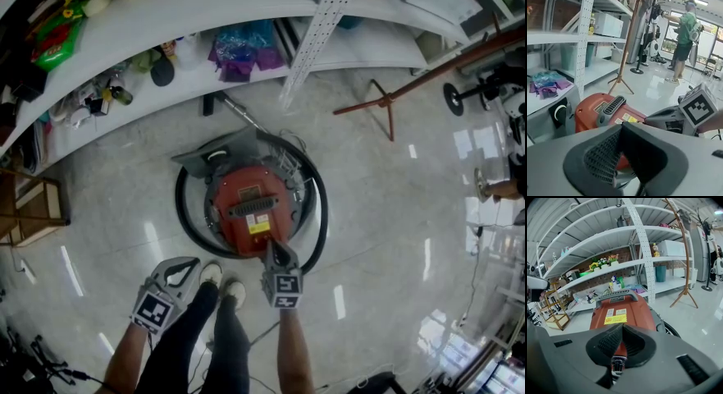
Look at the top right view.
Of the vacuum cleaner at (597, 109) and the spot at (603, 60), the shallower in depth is the vacuum cleaner at (597, 109).
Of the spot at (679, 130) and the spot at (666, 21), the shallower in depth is the spot at (679, 130).
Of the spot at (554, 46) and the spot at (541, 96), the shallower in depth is the spot at (541, 96).
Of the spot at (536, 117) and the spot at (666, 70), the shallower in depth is the spot at (536, 117).
